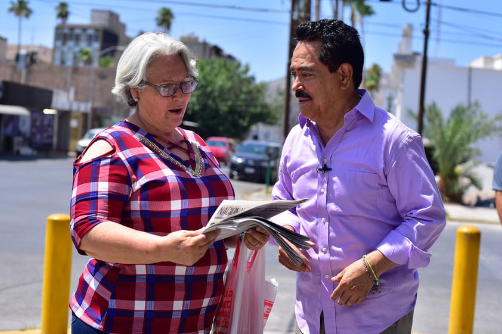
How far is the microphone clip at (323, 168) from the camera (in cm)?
227.1
